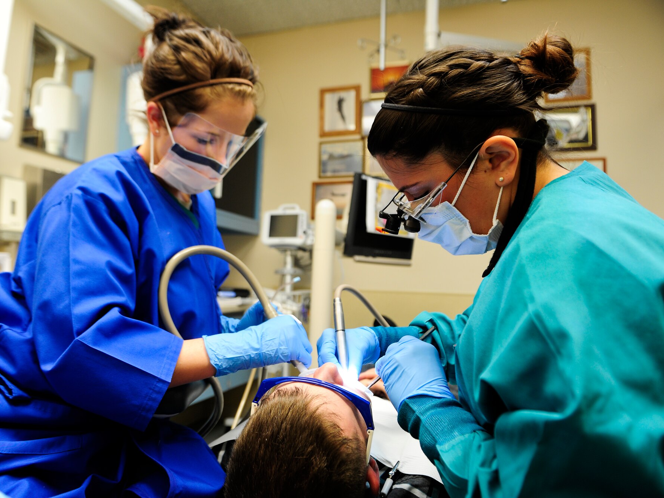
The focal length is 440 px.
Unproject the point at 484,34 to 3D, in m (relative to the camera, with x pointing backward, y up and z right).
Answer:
(-3.16, 1.51, 1.07)

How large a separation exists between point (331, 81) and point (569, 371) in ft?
10.7

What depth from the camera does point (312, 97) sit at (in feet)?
11.4

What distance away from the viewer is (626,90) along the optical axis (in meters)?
2.90

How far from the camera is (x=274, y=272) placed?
10.6ft

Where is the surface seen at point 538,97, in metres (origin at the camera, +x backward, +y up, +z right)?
(-0.93, 0.31, 0.43)

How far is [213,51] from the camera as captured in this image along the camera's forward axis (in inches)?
46.6

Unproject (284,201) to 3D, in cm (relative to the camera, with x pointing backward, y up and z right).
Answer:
(-349, 37, -38)

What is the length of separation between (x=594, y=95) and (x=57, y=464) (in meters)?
3.40

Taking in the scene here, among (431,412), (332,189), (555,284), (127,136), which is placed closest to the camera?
(555,284)

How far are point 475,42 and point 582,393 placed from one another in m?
2.40

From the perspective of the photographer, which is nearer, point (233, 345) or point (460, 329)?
point (233, 345)

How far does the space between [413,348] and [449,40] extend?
1.88 m

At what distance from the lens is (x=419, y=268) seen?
10.3 ft

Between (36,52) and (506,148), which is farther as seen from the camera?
(36,52)

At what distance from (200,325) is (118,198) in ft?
1.26

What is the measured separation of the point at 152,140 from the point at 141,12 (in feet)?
4.69

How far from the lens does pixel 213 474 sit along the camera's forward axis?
1.04 meters

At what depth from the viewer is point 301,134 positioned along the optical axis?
3.49m

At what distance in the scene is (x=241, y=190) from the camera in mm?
3399

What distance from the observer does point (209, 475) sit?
3.38 feet

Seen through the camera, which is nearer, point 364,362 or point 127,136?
point 364,362

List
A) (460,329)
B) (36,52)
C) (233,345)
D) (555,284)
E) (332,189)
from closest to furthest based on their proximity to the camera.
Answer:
(555,284) < (233,345) < (460,329) < (36,52) < (332,189)
